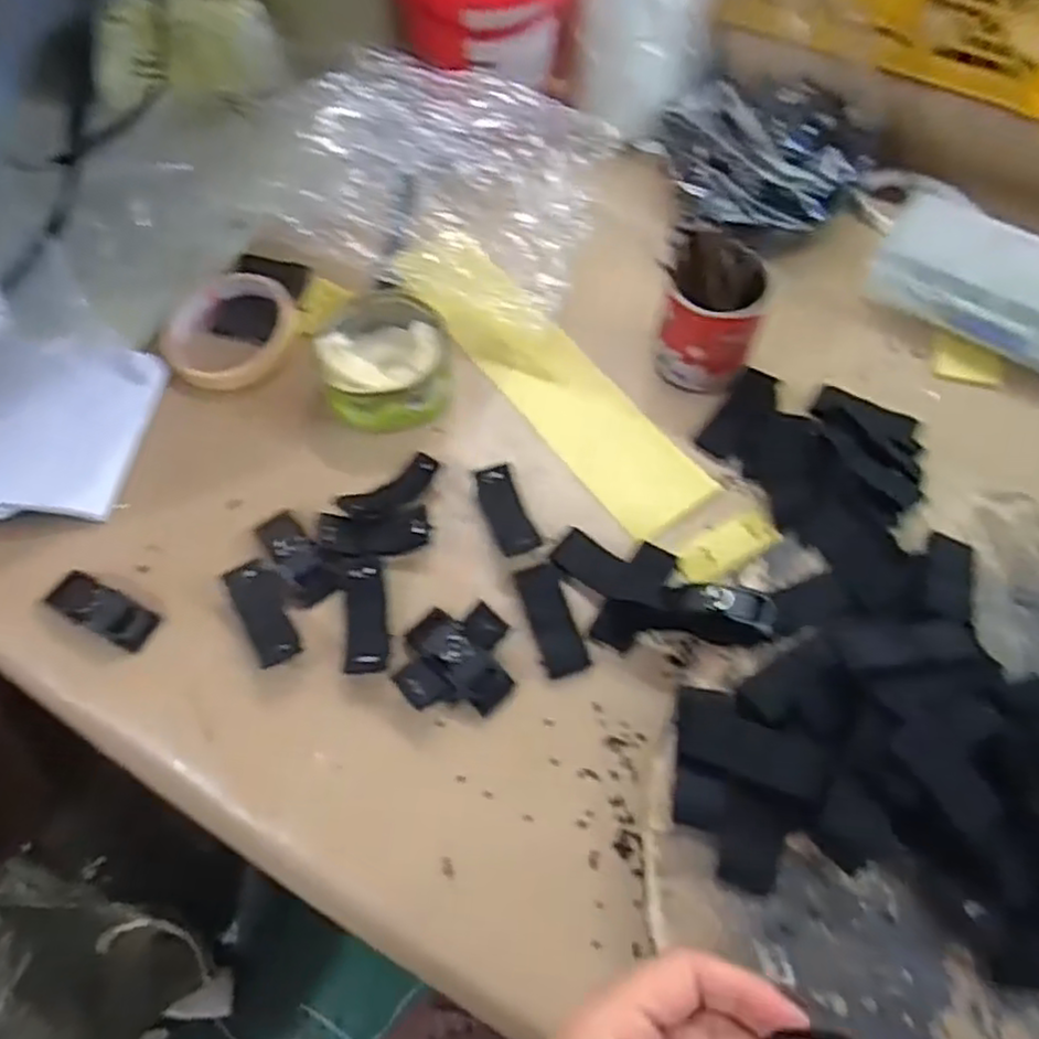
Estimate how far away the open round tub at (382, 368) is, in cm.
49.3
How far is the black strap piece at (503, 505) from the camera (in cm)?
45.5
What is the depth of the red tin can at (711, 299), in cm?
48.8
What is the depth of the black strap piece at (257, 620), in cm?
42.2
